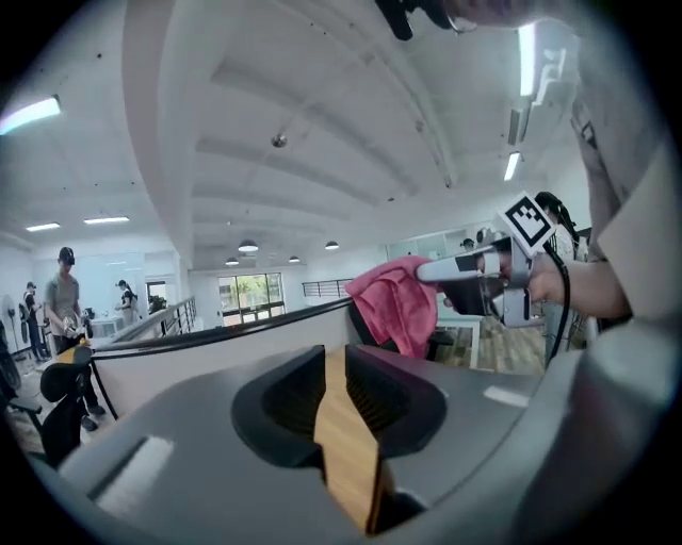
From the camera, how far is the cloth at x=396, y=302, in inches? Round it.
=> 8 inches
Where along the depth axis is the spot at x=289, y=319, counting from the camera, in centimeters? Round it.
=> 79 centimeters
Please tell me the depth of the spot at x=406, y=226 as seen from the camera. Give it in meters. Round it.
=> 5.38 meters
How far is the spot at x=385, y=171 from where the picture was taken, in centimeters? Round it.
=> 361 centimeters
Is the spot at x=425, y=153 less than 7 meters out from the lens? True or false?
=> true
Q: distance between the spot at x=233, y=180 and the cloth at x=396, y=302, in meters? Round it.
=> 4.43 meters
